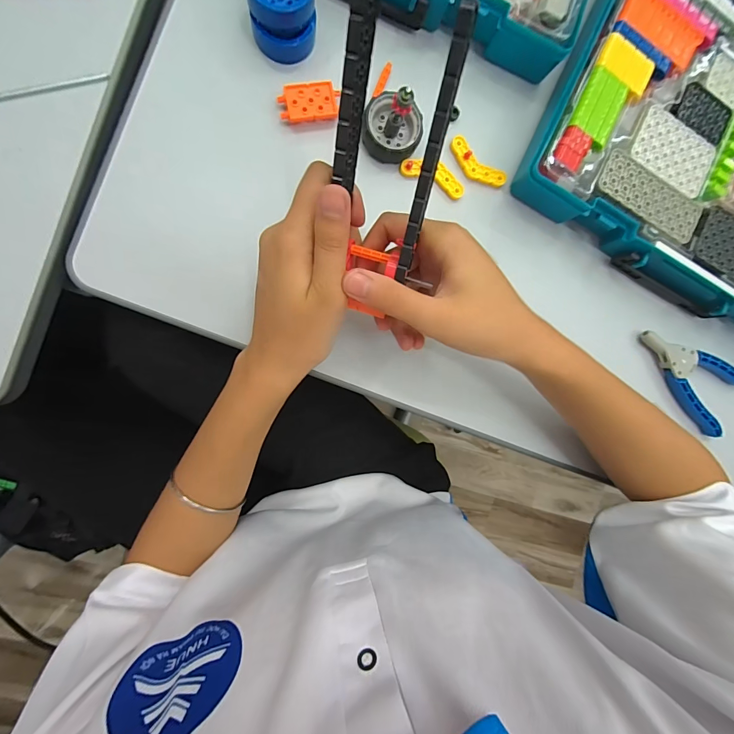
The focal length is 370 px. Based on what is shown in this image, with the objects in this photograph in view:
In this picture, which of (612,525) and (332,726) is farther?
(612,525)

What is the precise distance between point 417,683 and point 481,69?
0.445 meters

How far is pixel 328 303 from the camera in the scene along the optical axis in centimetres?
22.0

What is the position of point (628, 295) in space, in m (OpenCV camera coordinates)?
(0.249, -0.068, 0.353)

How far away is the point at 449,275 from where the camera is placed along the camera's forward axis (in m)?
0.224

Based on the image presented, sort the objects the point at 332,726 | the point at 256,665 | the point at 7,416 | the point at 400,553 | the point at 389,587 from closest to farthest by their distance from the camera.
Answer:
1. the point at 332,726
2. the point at 256,665
3. the point at 389,587
4. the point at 400,553
5. the point at 7,416

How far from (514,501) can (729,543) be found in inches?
33.56

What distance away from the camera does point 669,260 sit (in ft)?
1.069

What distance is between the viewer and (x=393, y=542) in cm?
29.0

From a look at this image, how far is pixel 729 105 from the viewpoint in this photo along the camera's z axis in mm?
322

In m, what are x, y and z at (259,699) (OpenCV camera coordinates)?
(-0.054, 0.168, 0.187)

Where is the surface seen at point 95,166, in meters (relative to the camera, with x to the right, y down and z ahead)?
(-0.203, -0.150, 0.277)

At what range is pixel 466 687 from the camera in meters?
0.181

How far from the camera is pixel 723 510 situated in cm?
27.1

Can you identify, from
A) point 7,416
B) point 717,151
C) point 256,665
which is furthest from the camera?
point 7,416

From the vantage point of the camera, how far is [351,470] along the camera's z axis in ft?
1.342

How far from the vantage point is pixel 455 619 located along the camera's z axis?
217 millimetres

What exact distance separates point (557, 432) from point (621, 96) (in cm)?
28.9

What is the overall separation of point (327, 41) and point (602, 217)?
26.8cm

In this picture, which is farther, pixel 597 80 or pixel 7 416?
pixel 7 416

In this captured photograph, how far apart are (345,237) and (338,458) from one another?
0.261 m

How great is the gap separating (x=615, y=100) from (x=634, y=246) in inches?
4.70

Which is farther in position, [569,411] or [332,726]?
[569,411]
